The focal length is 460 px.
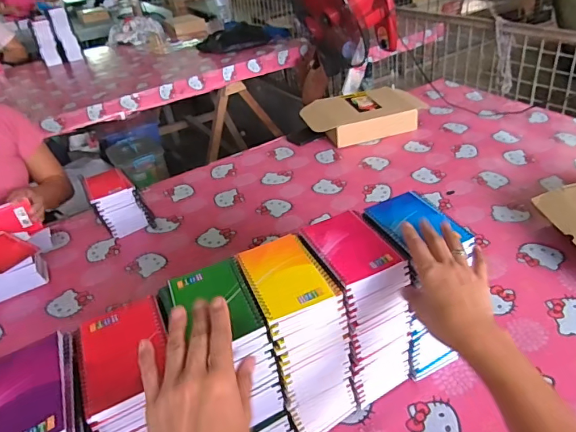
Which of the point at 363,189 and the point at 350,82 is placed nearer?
the point at 363,189

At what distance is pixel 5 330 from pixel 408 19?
1.74 metres

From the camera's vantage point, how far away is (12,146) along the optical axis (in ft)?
4.22

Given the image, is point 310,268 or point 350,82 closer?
point 310,268

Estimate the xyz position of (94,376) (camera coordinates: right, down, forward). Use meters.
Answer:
(-0.190, 0.158, 0.477)

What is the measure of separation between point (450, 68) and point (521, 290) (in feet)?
3.98

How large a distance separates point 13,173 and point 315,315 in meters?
1.13

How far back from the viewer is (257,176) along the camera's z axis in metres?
1.31

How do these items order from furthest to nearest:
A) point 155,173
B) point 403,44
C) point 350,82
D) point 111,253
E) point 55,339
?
point 155,173, point 350,82, point 403,44, point 111,253, point 55,339

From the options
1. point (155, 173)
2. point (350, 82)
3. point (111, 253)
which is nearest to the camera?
point (111, 253)

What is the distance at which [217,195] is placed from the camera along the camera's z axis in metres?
1.24

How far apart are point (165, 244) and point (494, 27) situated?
1.29 m

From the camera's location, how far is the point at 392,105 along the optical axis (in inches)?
55.15

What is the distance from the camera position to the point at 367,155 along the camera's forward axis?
1.33m

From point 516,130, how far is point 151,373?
129.0cm

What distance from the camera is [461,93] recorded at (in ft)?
5.28

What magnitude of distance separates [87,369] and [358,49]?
76.14 inches

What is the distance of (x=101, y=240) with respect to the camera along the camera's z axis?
1165mm

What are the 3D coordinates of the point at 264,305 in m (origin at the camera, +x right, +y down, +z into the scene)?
(-0.025, 0.099, 0.517)

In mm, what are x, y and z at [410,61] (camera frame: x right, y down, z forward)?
(539, -680, 1927)

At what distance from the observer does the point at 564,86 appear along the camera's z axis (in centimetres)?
136.4

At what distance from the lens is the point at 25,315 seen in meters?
0.97

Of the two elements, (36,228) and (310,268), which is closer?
(310,268)
